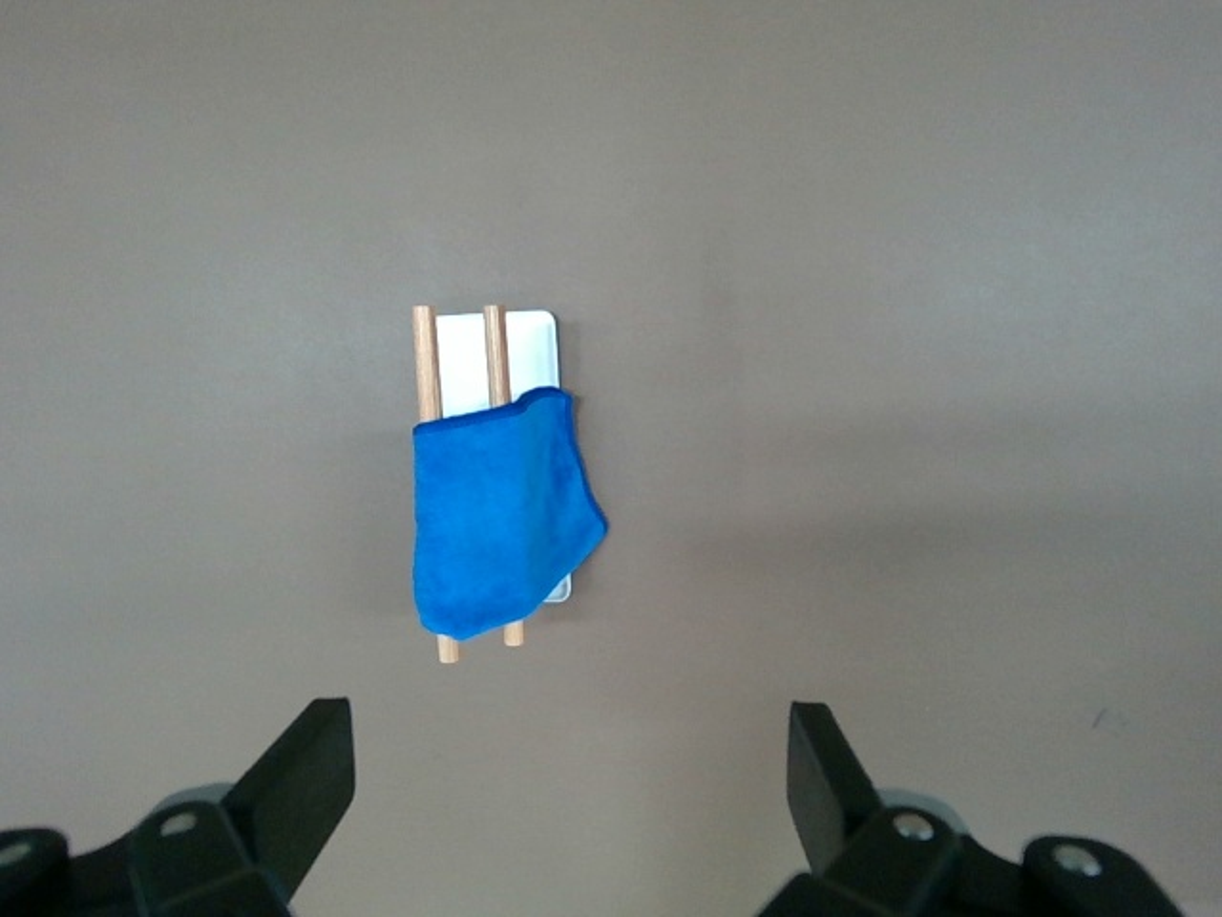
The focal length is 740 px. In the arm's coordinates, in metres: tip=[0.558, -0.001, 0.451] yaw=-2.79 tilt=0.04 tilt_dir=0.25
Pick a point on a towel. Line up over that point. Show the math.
Towel: at (497, 535)
Going straight down, the gripper lands at: (627, 493)
Offset right in the image: about -0.087 m
Offset up in the image: about -0.014 m
Image right, in the arm's axes = (cos(yaw), sin(yaw)) = (cos(-2.79), sin(-2.79)) = (-0.939, -0.344)
Image up, in the arm's axes = (-sin(yaw), cos(yaw)) = (0.344, -0.939)
Move = offset right * image right + offset up * image up = -0.087 * (-0.939, -0.344) + (-0.014) * (0.344, -0.939) = (0.077, 0.043) m
New position = tip + move = (0.558, -0.001) + (0.077, 0.043) = (0.635, 0.042) m
Distance to move = sqrt(0.077^2 + 0.043^2) = 0.088 m
Already lined up (within 0.02 m)? 0.088 >= 0.02, so no
